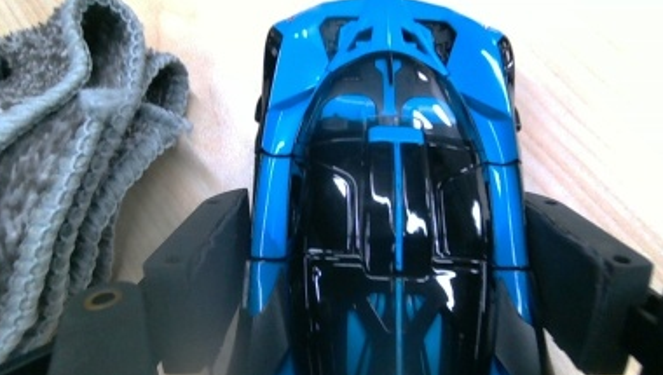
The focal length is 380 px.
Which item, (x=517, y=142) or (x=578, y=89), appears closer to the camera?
(x=517, y=142)

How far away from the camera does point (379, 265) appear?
0.233ft

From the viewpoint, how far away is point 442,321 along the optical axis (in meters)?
0.07

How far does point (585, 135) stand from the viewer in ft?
0.38

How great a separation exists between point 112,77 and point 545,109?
130 millimetres

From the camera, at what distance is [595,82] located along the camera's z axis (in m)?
0.12

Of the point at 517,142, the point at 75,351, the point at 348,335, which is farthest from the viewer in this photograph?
the point at 517,142

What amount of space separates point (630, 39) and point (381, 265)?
0.429 feet

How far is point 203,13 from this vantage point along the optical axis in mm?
139

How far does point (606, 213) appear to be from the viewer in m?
0.11

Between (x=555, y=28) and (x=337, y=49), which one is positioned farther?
(x=555, y=28)

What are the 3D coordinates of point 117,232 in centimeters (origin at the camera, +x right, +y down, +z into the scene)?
(-6.2, 1.3, 11.2)

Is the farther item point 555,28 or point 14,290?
point 555,28

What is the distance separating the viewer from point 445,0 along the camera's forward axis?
138 millimetres

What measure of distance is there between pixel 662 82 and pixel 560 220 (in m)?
0.09

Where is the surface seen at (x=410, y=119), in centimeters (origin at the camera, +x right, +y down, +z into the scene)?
(1.9, -1.7, 9.2)

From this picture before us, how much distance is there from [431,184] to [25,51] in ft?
0.40

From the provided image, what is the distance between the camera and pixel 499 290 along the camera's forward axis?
0.07 m

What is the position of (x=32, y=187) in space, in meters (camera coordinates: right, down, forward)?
(-0.068, 0.000, 0.088)

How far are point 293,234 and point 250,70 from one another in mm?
73

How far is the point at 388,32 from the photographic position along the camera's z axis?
0.10 metres

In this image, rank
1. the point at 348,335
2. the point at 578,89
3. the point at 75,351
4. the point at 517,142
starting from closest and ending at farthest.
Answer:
1. the point at 75,351
2. the point at 348,335
3. the point at 517,142
4. the point at 578,89

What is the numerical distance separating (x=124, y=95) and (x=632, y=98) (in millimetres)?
155
